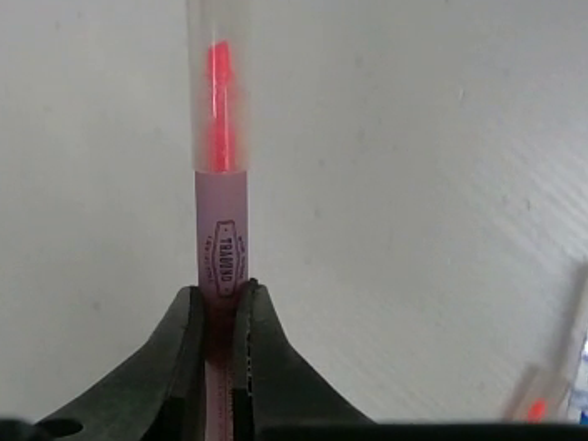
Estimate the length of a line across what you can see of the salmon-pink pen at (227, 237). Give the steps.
Physical size ~ 1.0 cm
Endpoints: (197, 237), (247, 237)
Size in pixels = 247 - 197 = 50 px
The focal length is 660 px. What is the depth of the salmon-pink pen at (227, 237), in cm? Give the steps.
Depth = focal length * physical size / size in pixels = 660 * 1.0 / 50 = 13.2 cm
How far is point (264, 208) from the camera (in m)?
0.277
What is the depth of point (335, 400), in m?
0.083
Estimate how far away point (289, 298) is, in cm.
27.1
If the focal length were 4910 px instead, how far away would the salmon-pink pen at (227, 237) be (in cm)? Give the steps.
Depth = focal length * physical size / size in pixels = 4910 * 1.0 / 50 = 98.2 cm
